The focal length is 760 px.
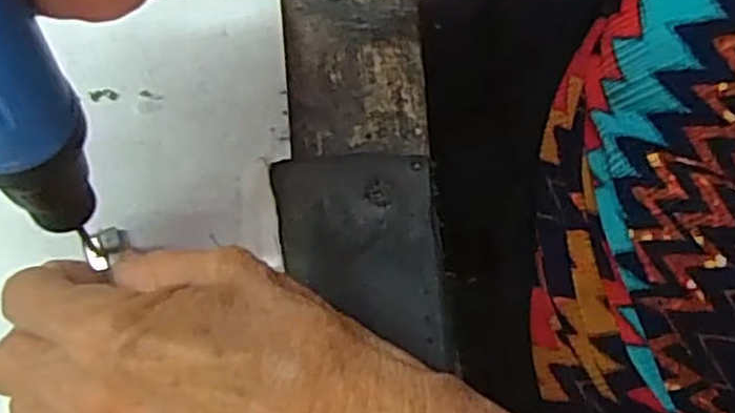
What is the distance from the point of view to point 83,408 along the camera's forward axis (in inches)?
7.70

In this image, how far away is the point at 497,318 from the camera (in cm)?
36.9

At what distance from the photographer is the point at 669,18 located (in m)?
0.266

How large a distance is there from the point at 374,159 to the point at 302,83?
0.047 m

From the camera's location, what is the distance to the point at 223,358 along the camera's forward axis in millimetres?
194

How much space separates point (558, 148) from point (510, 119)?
0.049 m

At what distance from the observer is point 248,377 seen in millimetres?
195

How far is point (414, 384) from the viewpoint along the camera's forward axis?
0.660 ft

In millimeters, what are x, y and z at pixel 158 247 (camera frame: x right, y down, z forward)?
(-74, 15, 272)

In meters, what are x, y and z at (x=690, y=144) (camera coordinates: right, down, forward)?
(0.115, -0.022, 0.270)

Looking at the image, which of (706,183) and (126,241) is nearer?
(706,183)

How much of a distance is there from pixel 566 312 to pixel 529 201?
7.2 cm

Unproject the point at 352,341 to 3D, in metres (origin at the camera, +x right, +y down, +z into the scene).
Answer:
(-0.004, 0.037, 0.205)

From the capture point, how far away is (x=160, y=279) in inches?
9.16

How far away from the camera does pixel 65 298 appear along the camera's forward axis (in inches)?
7.93

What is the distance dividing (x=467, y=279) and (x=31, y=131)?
23.9 cm

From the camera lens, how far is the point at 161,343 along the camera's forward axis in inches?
7.60

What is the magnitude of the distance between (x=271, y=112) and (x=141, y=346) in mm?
118
